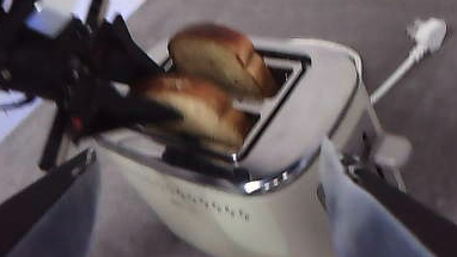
TCP advance needed to reach the toaster seen at (241, 227): 0.242 metres
the toaster seen at (241, 227) L/R of the jaws: Right
the toaster seen at (241, 227) offset above or below gripper aim (wrist camera): Down by 0.205 metres
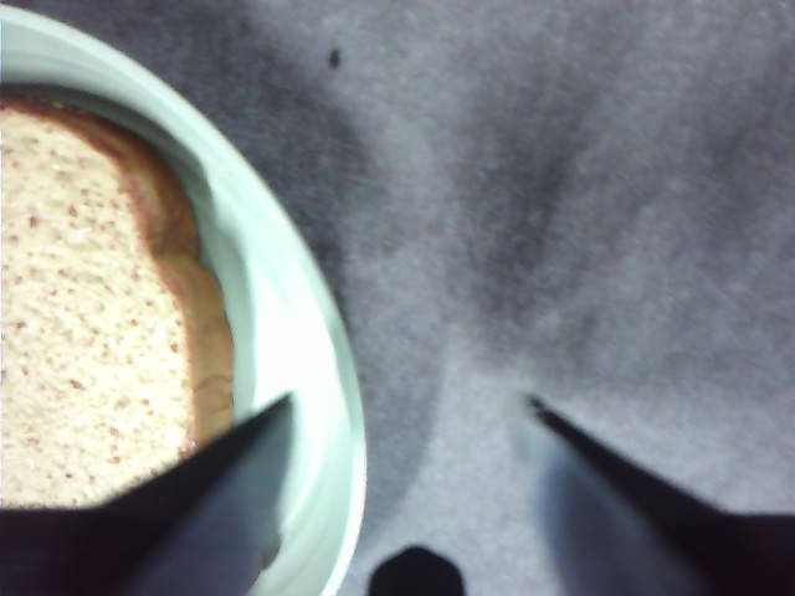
TCP advance needed to reach the bread seen at (87, 323): 0.033 metres
the bread seen at (87, 323) L/R of the jaws: Left
the bread seen at (87, 323) offset above or below gripper aim (wrist camera): Up by 0.011 metres
